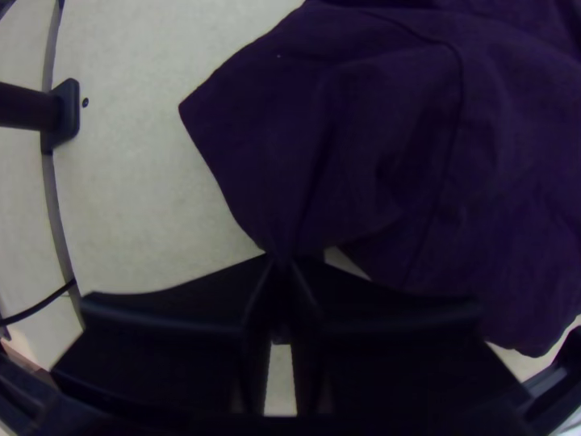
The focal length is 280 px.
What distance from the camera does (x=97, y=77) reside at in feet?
0.45

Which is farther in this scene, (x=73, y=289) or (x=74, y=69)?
(x=73, y=289)

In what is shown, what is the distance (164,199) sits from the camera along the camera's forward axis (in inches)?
5.62

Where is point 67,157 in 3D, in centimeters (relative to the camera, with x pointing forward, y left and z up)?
(14.8, 16.0, 3.8)

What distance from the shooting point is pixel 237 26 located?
0.406 feet

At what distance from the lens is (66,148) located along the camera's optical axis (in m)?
0.15

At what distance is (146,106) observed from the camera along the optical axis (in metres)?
0.14

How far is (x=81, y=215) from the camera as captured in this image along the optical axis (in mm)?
153

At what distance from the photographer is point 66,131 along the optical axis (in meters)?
0.14

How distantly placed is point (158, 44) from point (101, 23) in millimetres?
70

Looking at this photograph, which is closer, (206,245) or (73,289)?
(206,245)

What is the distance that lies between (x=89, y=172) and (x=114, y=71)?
69 millimetres

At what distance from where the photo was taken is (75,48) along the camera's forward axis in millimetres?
135

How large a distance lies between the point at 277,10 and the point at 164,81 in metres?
0.08

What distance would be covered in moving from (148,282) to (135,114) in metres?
0.10

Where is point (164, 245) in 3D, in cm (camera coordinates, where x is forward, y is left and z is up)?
(14.7, 7.2, -1.7)

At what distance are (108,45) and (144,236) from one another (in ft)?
0.44

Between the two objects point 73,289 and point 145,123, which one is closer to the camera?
point 145,123

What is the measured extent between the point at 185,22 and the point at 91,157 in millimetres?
106

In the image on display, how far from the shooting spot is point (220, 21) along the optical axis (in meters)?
0.12

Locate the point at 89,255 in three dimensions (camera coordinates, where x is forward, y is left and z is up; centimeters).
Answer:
(15.6, 13.9, -3.1)
